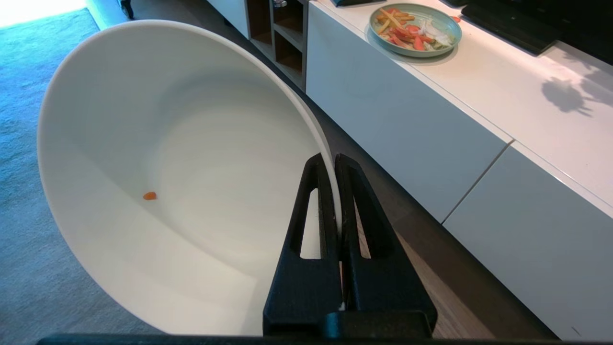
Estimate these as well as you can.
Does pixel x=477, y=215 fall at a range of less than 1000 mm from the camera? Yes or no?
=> yes
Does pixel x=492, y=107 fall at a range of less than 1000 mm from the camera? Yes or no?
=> yes
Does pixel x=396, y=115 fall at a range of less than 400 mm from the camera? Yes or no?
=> no
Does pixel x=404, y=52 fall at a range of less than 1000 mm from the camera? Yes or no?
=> yes
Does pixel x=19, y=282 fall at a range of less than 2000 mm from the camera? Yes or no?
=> yes
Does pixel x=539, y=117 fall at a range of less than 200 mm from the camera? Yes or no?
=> no
